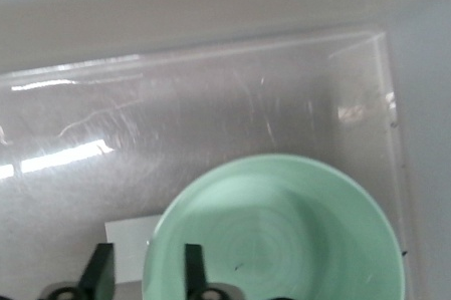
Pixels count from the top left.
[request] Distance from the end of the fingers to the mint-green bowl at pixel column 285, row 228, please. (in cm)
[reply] Right now, the mint-green bowl is 9.7 centimeters from the gripper tips.
